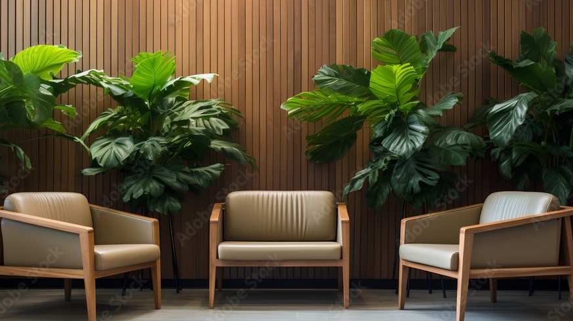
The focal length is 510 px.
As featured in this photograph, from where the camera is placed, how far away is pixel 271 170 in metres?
4.66

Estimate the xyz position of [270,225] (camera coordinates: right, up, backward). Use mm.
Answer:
(-139, -549, -4301)

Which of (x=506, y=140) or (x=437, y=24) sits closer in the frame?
(x=506, y=140)

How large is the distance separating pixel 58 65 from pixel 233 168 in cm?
167

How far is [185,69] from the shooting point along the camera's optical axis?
467cm

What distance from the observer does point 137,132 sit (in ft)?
14.3

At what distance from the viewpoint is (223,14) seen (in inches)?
184

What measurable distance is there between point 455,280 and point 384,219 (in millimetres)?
843

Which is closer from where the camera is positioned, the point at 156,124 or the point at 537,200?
the point at 537,200

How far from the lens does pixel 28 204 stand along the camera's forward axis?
349 centimetres

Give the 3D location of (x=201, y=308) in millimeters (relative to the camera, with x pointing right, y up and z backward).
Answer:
(-632, -1097, -3778)

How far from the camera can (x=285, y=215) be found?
4.31 meters

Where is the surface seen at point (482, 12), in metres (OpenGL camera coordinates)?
(1.78, 1.34, -4.71)

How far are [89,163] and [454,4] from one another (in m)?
3.61

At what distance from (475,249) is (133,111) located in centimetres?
279

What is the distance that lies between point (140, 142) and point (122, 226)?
2.17 feet

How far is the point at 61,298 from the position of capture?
13.3 ft

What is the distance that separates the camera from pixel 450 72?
4.70 meters

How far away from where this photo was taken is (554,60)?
14.2 ft

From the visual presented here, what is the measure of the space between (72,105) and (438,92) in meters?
3.32

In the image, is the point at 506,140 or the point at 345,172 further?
the point at 345,172
